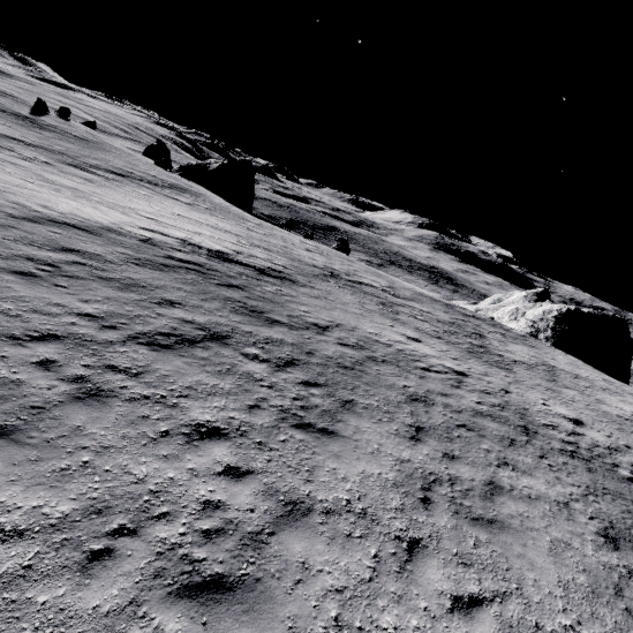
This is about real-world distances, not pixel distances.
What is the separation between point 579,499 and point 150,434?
11127 mm

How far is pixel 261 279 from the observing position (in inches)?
706

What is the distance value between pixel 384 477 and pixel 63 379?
6521mm

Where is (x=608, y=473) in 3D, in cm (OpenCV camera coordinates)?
(996, 535, 1235)

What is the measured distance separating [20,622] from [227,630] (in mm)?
2050

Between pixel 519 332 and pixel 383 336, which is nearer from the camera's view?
pixel 383 336

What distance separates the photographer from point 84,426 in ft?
19.9

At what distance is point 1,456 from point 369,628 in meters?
5.45

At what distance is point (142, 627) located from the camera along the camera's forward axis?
12.9ft

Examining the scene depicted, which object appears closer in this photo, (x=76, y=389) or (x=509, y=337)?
(x=76, y=389)

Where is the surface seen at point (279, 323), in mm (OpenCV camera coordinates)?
(-1335, 262, 13557)

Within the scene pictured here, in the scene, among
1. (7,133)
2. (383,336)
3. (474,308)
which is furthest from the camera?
(474,308)

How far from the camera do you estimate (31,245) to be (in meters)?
11.6

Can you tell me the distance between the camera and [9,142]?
24.9 m

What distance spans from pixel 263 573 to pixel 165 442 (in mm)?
2707

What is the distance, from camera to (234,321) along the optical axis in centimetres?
1221

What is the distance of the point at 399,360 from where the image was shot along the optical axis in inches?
585

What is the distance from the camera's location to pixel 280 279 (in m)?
19.3

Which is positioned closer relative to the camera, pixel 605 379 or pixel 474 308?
pixel 605 379

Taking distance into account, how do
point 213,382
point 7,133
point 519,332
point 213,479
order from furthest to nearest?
point 519,332 → point 7,133 → point 213,382 → point 213,479

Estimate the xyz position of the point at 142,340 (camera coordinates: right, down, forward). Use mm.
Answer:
(-4216, 594, 9036)

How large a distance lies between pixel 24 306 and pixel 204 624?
7.84m

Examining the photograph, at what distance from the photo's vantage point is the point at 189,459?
20.5 ft
